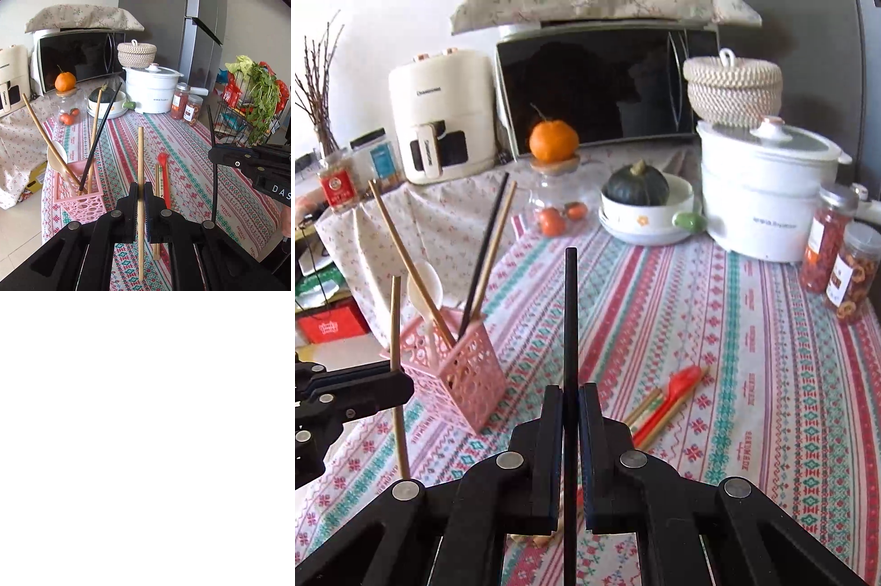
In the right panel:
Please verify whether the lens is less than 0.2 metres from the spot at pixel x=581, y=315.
no
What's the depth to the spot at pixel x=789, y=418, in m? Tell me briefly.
Its depth is about 0.265 metres.
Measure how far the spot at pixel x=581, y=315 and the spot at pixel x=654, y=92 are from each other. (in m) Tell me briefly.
0.505 metres
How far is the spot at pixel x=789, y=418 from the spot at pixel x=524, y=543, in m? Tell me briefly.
Straight line: 0.267 metres.
